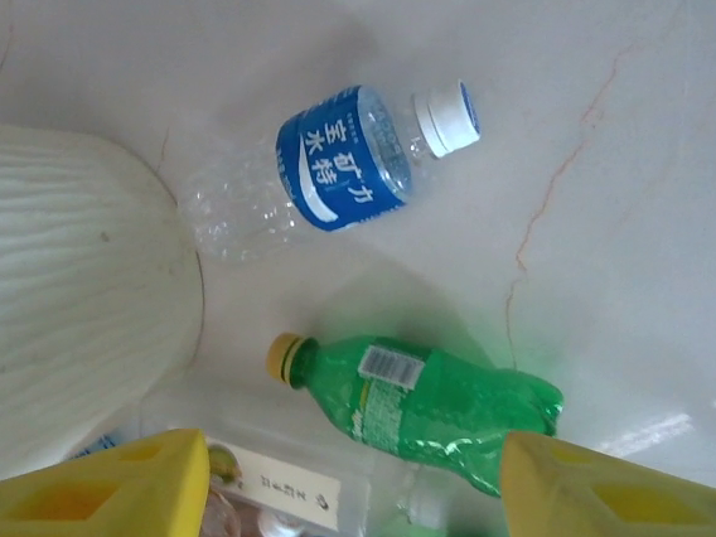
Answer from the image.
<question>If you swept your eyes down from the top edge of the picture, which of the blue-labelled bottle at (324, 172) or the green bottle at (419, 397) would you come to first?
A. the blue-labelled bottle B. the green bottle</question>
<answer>A. the blue-labelled bottle</answer>
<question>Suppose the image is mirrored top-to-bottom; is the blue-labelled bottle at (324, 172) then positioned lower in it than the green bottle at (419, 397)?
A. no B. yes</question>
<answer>B. yes</answer>
